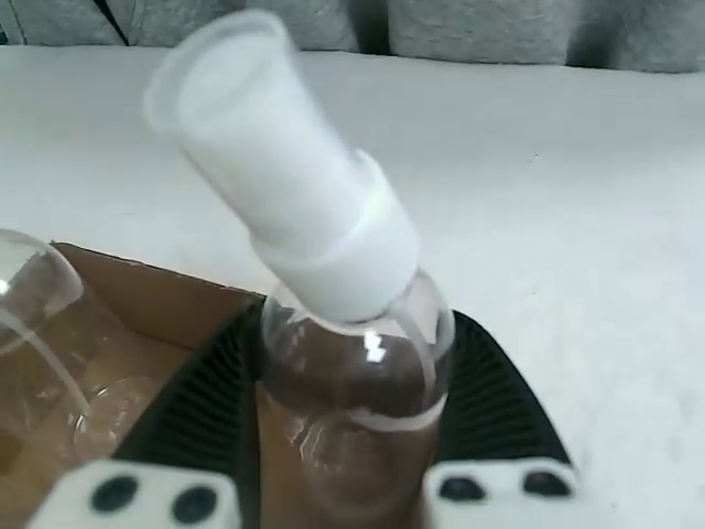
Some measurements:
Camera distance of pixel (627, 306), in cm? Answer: 20.1 cm
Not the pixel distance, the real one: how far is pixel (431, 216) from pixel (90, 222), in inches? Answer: 6.9 in
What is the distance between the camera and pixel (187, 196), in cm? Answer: 26.6 cm
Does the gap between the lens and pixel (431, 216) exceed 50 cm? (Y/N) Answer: N
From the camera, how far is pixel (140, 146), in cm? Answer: 29.7 cm
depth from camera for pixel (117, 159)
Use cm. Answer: 28.9 cm
